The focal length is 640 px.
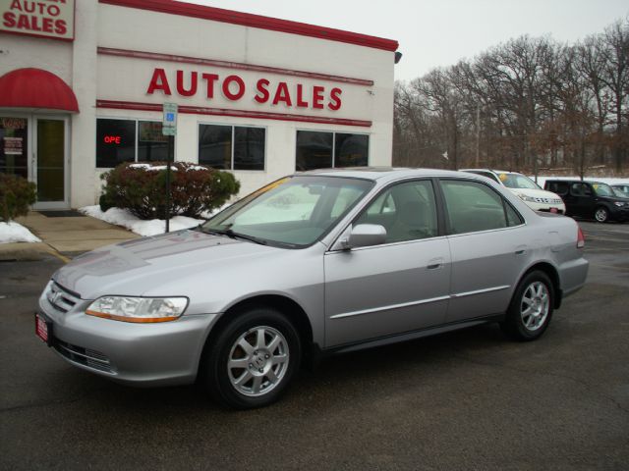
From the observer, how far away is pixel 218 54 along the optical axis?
19250 millimetres

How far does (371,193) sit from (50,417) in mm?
2657

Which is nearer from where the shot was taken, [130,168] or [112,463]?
[112,463]

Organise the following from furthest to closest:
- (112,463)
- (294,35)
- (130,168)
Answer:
(294,35), (130,168), (112,463)

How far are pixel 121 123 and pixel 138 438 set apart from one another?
613 inches

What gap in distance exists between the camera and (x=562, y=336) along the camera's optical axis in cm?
611

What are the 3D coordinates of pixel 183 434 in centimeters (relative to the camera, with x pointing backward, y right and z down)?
(-371, -76, 116)

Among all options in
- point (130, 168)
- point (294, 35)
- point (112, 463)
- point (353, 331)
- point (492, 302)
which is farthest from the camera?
point (294, 35)

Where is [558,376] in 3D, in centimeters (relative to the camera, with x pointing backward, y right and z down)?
(-490, 187, 108)

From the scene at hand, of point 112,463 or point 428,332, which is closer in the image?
point 112,463

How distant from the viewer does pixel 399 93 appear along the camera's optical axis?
224 feet

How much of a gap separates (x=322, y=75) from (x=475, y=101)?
155ft

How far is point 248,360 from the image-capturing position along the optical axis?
400 cm

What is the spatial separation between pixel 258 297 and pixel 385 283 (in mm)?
1016

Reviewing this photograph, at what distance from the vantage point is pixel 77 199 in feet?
57.0

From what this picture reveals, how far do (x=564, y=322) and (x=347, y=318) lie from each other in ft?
10.8

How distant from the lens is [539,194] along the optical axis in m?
19.8

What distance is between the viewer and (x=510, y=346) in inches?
224

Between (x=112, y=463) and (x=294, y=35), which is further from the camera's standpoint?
(x=294, y=35)

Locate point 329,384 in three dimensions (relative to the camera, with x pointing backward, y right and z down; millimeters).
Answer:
(-4629, 110, 1079)

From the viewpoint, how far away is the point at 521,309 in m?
5.68

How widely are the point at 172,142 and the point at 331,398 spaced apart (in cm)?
1569

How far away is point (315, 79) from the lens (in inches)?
829
